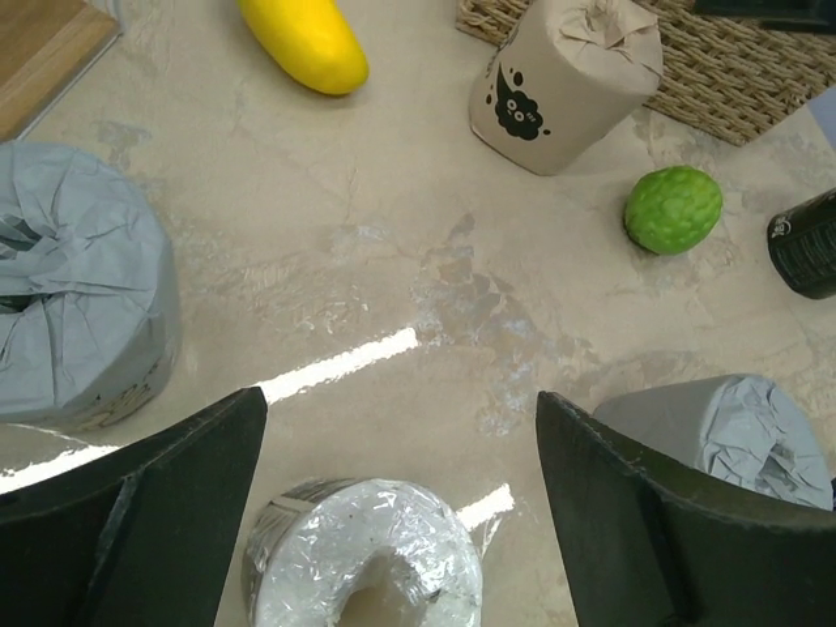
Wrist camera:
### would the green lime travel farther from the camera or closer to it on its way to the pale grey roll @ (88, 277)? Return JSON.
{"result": "closer"}

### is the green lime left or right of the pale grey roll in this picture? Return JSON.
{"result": "right"}

